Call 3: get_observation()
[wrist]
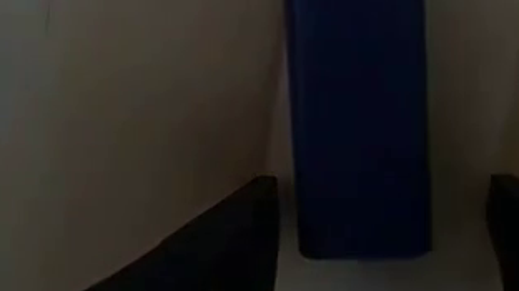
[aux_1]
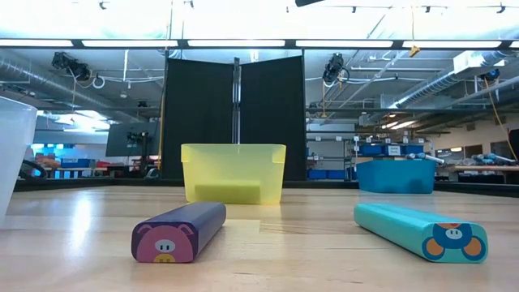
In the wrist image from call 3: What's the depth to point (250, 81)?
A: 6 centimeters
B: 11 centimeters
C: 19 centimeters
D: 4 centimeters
B: 11 centimeters

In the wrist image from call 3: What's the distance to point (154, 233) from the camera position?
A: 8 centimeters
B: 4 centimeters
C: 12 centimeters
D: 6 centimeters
C: 12 centimeters

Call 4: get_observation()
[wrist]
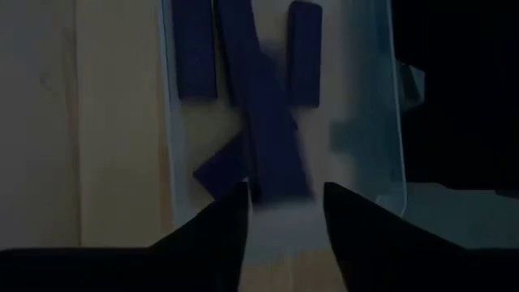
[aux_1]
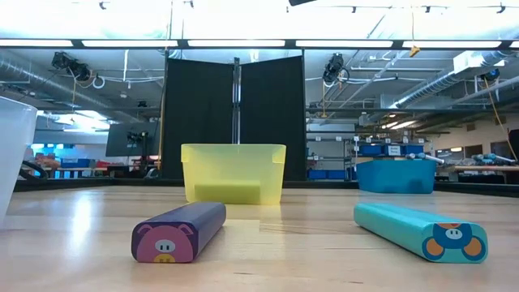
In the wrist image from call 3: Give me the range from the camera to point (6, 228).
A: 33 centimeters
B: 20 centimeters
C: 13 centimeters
C: 13 centimeters

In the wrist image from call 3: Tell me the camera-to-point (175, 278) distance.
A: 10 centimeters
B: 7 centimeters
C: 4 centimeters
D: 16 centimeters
B: 7 centimeters

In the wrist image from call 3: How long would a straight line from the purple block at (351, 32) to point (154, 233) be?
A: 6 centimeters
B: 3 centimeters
A: 6 centimeters

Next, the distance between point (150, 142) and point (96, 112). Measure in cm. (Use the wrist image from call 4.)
4 centimeters.

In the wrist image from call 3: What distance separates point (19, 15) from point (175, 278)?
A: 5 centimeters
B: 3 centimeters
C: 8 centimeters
C: 8 centimeters

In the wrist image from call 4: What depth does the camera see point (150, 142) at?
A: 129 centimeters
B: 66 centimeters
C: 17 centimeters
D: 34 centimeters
C: 17 centimeters

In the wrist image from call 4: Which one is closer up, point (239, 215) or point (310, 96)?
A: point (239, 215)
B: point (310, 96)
A: point (239, 215)

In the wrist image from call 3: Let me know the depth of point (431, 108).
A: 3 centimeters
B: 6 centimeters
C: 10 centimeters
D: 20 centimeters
C: 10 centimeters

